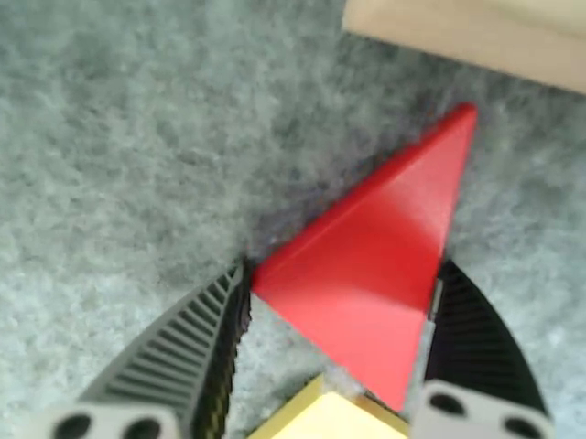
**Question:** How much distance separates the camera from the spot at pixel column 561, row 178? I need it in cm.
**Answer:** 10.6 centimeters.

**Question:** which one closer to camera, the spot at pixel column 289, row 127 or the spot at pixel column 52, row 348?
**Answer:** The spot at pixel column 289, row 127 is closest.

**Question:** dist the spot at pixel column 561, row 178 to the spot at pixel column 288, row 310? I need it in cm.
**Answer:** They're about 8.0 centimeters apart.

